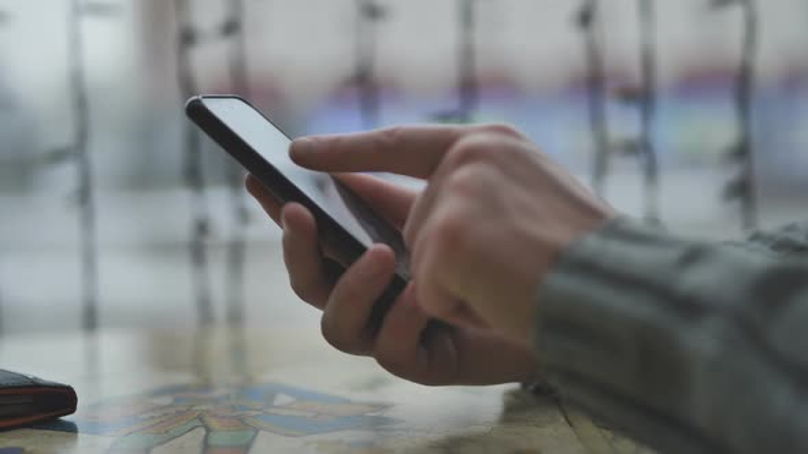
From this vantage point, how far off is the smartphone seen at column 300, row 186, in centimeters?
56.3 cm
